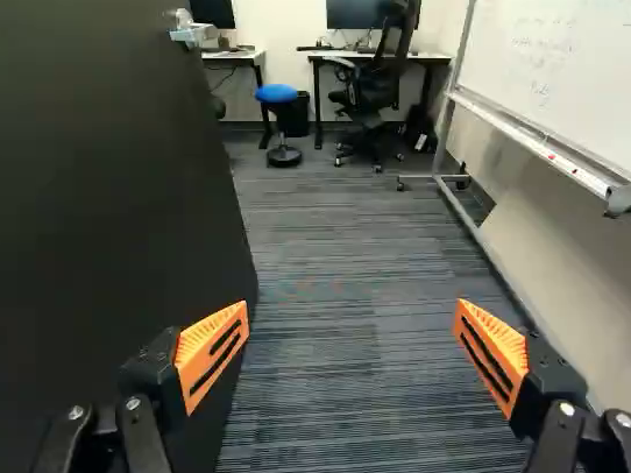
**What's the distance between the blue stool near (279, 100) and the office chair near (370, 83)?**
Roughly 0.69 m.

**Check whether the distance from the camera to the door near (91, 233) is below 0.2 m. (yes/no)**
no

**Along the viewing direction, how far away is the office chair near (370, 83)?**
About 2.08 m from the camera.

